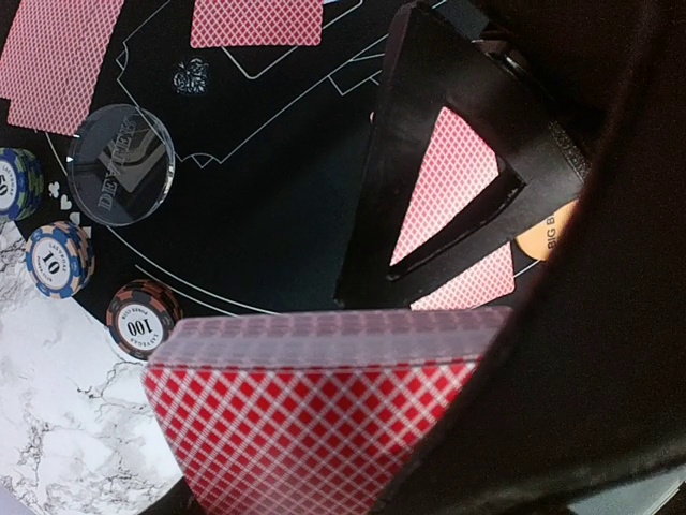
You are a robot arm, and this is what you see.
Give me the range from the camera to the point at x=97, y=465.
207 millimetres
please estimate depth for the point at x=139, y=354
163 millimetres
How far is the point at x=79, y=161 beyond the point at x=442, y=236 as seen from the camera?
45 millimetres
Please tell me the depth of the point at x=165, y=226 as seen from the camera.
164 millimetres
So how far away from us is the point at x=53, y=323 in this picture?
172 millimetres
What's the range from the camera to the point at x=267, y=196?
166 millimetres
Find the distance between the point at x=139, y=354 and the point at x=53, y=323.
78 millimetres
